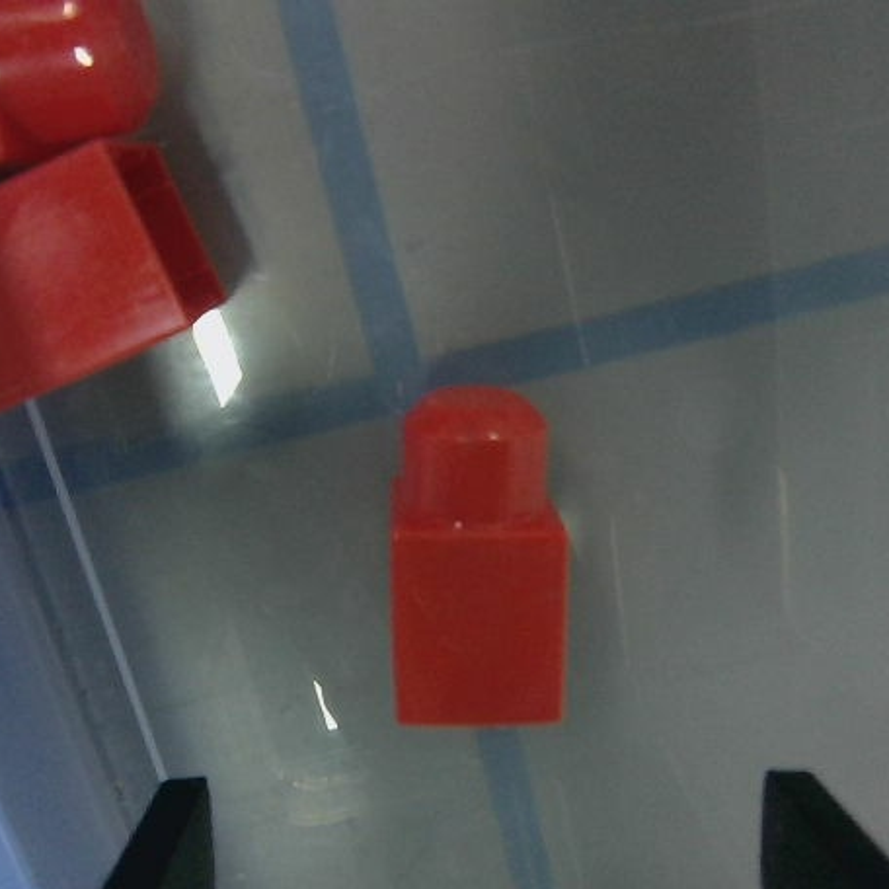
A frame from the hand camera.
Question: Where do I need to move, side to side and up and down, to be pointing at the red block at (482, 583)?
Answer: Right: 0.0 cm; up: 3.8 cm

